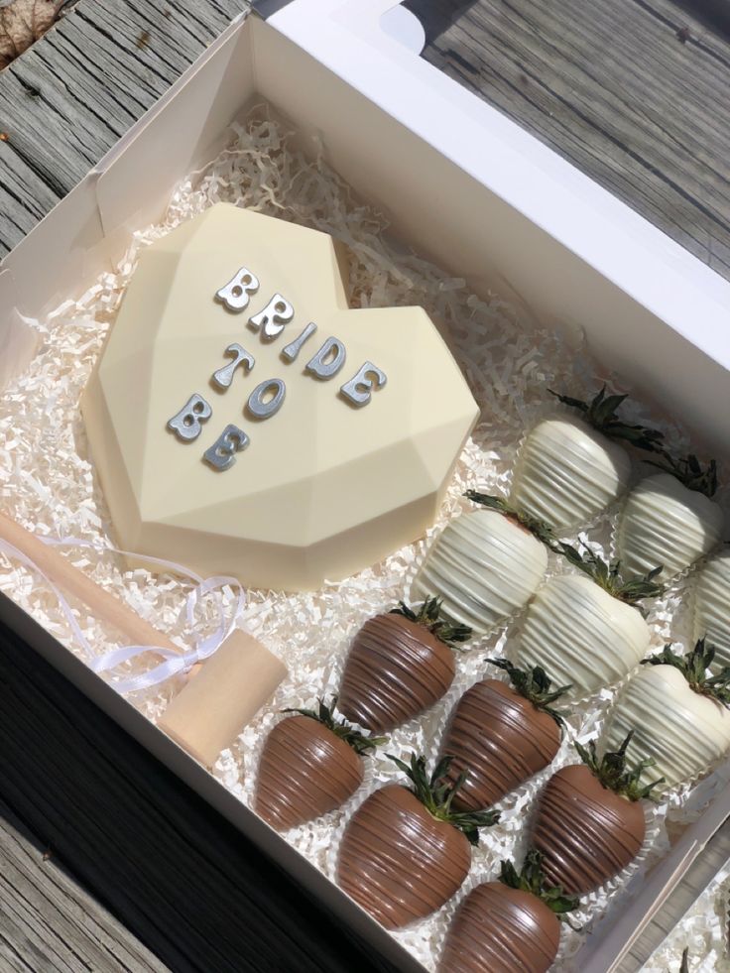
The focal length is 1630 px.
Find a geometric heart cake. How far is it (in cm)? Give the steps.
Location: (269, 409)
Endpoints: (126, 296), (421, 531)
Size in pixels = √((421 - 126)² + (531 - 296)²) = 377 px
True size ≈ 14.9 cm
Distance from the camera = focal length · true size / size in pixels = 1630 · 14.9 / 377 = 64.4 cm
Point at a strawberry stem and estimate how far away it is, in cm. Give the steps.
Location: (443, 795)
Endpoints: (388, 754), (484, 827)
Size in pixels = √((484 - 388)² + (827 - 754)²) = 121 px
True size ≈ 4.5 cm
Distance from the camera = focal length · true size / size in pixels = 1630 · 4.5 / 121 = 60.6 cm
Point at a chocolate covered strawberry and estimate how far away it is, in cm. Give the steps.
Location: (409, 847)
Endpoints: (371, 914), (448, 760)
Size in pixels = √((448 - 371)² + (914 - 760)²) = 172 px
True size ≈ 6.4 cm
Distance from the camera = focal length · true size / size in pixels = 1630 · 6.4 / 172 = 60.7 cm
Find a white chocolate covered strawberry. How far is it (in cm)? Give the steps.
Location: (577, 461)
Endpoints: (526, 511), (625, 398)
Size in pixels = √((625 - 526)² + (511 - 398)²) = 150 px
True size ≈ 6.0 cm
Distance from the camera = focal length · true size / size in pixels = 1630 · 6.0 / 150 = 65.2 cm
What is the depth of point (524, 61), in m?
0.69
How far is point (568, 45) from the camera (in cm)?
69.3
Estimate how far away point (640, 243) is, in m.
0.64
